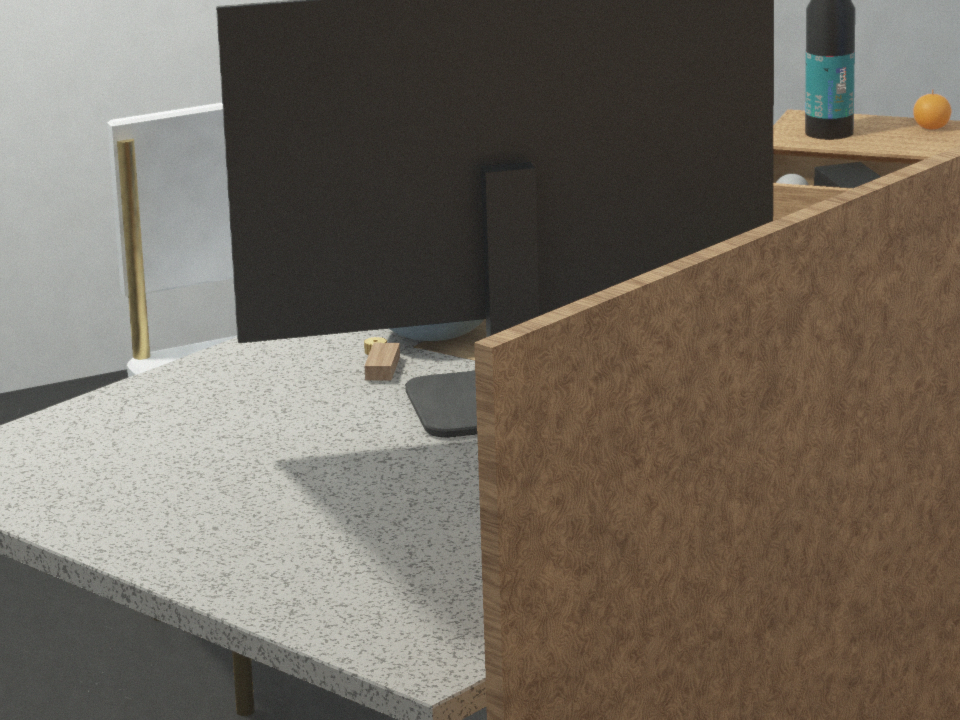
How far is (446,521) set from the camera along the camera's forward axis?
9.926ft

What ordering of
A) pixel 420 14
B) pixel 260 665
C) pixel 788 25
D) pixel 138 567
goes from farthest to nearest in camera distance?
1. pixel 788 25
2. pixel 260 665
3. pixel 420 14
4. pixel 138 567

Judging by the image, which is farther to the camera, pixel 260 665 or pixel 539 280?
pixel 260 665

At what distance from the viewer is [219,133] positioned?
4672 mm

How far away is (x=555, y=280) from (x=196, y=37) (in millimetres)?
2678

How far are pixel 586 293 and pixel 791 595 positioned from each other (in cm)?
55.9

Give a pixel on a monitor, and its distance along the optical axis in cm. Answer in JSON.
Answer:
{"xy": [482, 158], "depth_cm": 321.5}

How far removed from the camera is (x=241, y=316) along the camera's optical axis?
3.222 m

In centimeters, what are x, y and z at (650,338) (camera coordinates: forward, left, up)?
(260.3, -14.9, 1.9)

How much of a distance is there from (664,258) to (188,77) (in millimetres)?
2698

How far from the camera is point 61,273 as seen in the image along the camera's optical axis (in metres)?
5.855

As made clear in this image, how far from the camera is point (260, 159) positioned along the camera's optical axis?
316.5 cm

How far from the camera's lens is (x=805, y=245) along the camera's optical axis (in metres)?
2.746

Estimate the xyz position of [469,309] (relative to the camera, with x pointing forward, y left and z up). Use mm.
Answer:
(3273, 12, 56)

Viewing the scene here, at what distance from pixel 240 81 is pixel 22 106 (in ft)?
8.737

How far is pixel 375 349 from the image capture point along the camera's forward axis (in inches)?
135.73

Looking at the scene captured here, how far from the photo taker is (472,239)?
3245 mm

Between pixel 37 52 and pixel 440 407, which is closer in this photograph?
pixel 440 407
